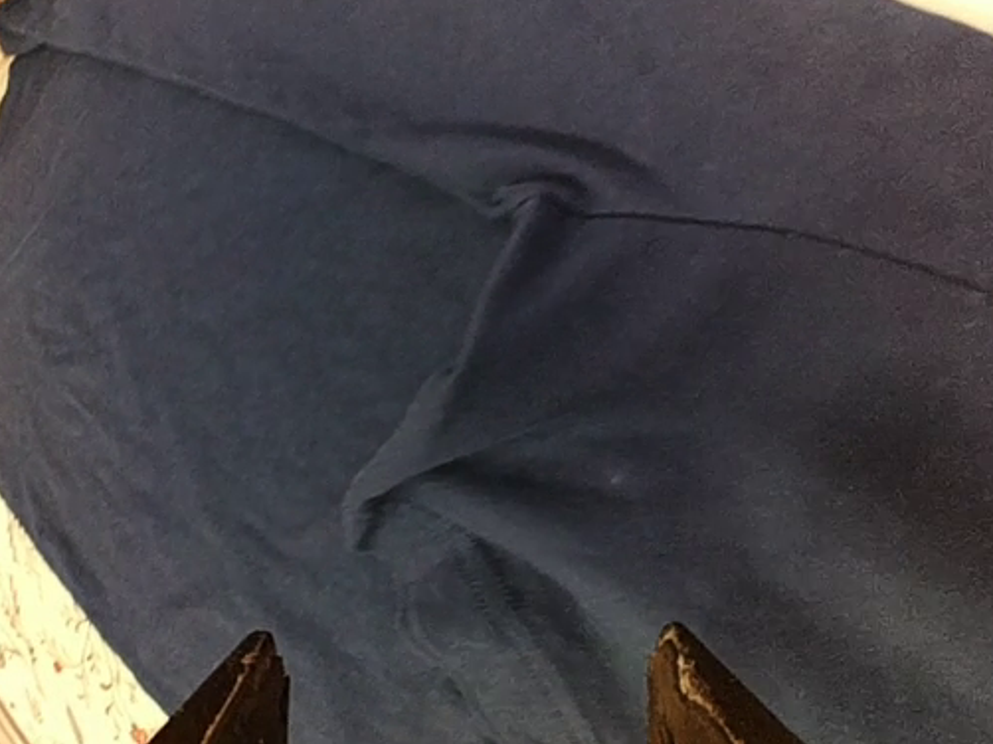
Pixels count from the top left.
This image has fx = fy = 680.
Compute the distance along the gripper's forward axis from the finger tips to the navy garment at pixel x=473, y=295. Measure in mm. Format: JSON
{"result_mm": 96}
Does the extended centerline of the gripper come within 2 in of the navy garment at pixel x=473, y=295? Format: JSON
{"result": true}
